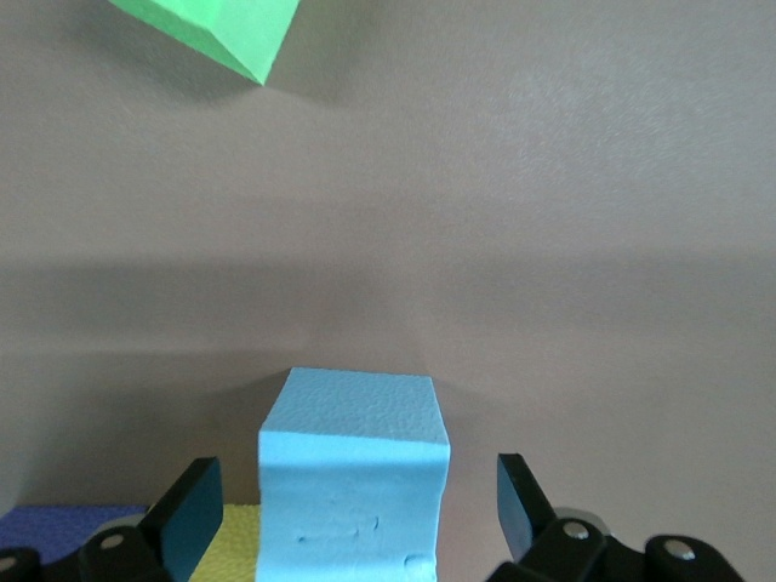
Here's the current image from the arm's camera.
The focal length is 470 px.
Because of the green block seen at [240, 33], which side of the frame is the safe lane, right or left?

right

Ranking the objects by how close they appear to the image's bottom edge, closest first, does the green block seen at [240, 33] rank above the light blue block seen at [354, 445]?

no

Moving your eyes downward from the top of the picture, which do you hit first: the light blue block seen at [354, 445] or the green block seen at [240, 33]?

the green block

